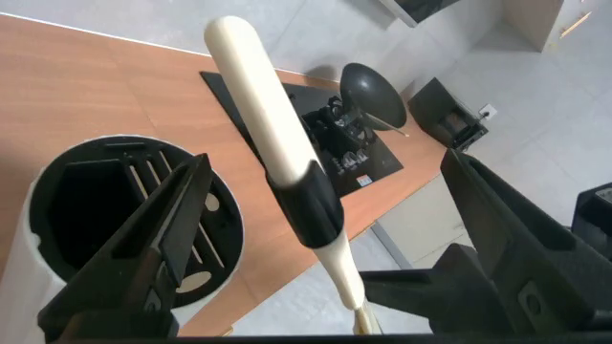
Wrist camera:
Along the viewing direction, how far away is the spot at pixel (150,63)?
58cm
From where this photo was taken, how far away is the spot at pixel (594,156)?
138cm
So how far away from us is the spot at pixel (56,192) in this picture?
17cm
